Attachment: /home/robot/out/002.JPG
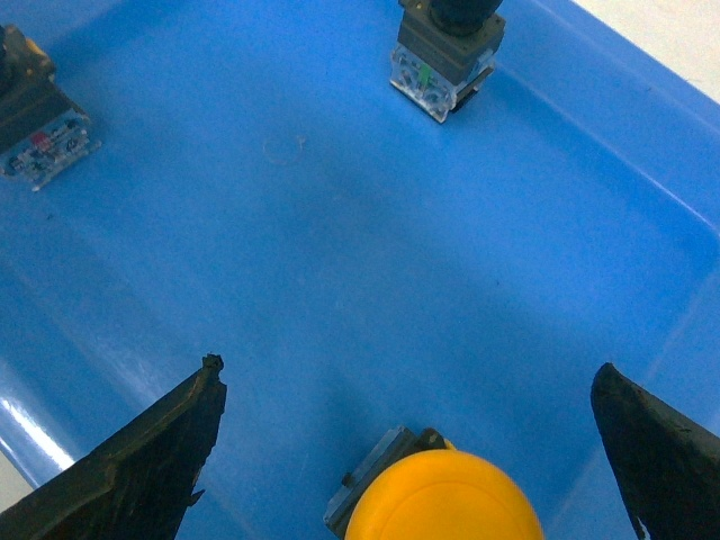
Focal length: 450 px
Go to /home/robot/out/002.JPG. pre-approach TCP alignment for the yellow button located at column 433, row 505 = Right: 0.1 inches and down: 0.2 inches
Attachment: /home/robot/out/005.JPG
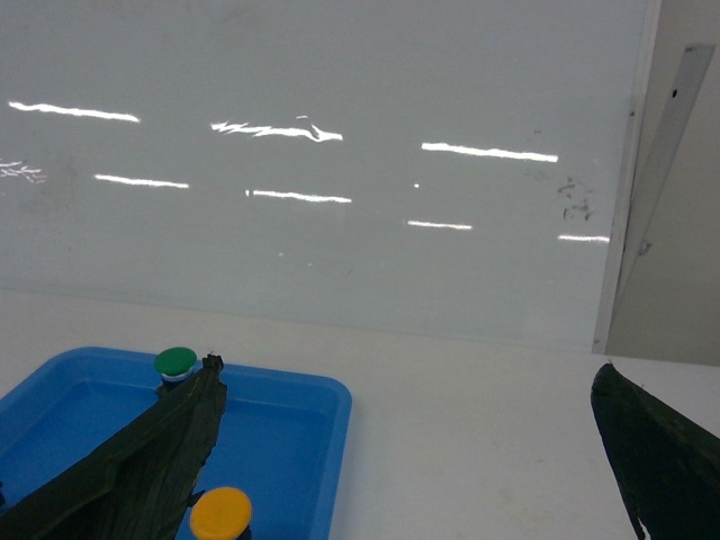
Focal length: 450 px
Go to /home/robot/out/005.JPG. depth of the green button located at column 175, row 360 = 16.5 inches
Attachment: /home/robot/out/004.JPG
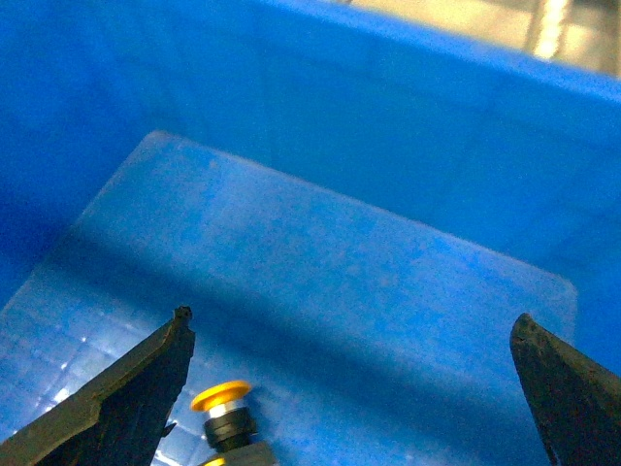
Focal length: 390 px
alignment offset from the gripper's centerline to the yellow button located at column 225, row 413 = Left: 2.5 inches and down: 5.1 inches
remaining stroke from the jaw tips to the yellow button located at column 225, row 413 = 2.7 inches
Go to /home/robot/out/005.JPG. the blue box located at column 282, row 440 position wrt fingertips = Left: 3.7 inches, down: 11.1 inches and forward: 8.9 inches
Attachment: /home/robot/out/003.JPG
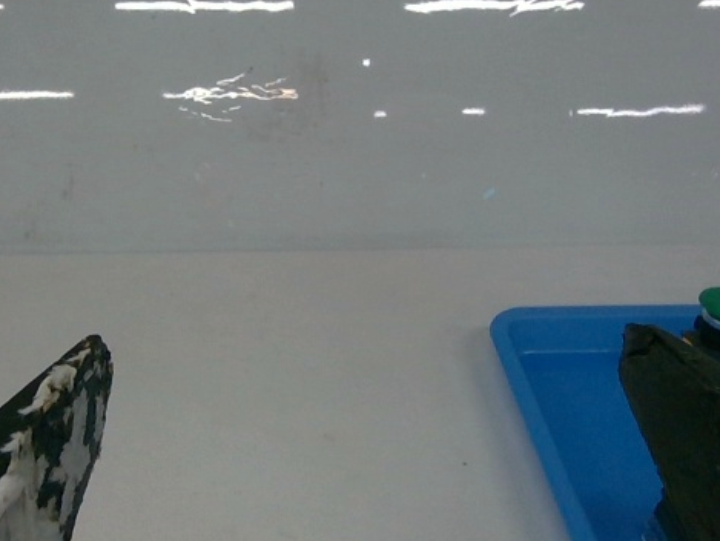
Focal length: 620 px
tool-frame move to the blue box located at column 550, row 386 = Right: 6.6 inches, down: 10.7 inches and forward: 10.2 inches
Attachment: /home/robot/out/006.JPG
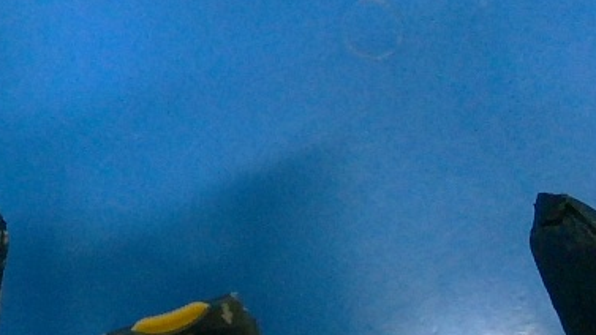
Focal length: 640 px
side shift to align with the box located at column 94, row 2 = Left: 1.5 inches
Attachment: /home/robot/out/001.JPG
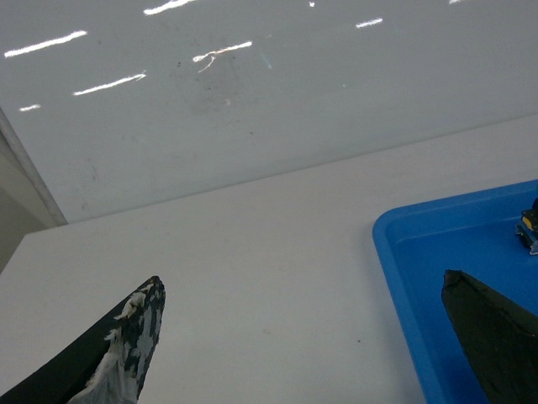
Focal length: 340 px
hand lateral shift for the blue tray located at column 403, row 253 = Right: 5.1 inches
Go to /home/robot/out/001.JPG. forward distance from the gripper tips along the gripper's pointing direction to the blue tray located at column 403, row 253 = 8.4 inches
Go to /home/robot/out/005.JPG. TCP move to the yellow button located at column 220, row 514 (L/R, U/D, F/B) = Left: 4.1 inches, down: 7.9 inches and forward: 3.8 inches
